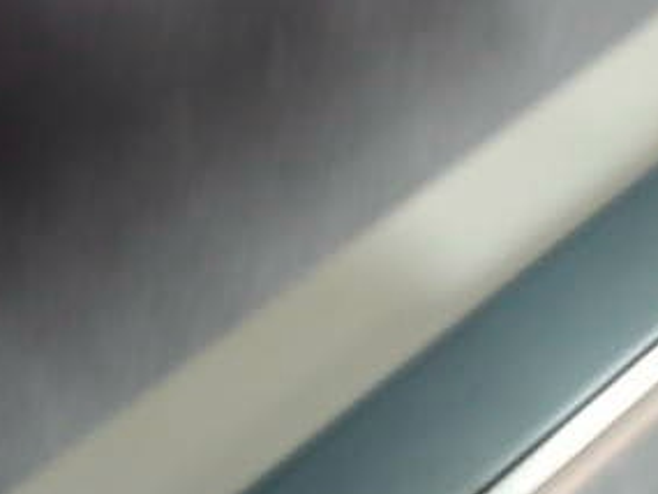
<question>Of the two, the spot at column 359, row 315 and the spot at column 340, row 24, which is closest to the camera?</question>
<answer>The spot at column 359, row 315</answer>
<question>The spot at column 356, row 442 is how far from the camera? No need to be exact.</question>
<answer>Around 6 inches</answer>
<question>Which is at less depth: the spot at column 525, row 266 or the spot at column 135, row 10?</question>
<answer>The spot at column 525, row 266</answer>
<question>Checking: how far is the spot at column 419, row 432 from my camera right now? No need to be exact.</question>
<answer>Around 6 inches</answer>
<question>Find the depth of the spot at column 488, row 405. No need to be exact.</question>
<answer>Around 6 inches</answer>
<question>what's the real distance the spot at column 356, row 442 to the spot at column 135, row 10
No need to be exact.</question>
<answer>Around 5 inches</answer>
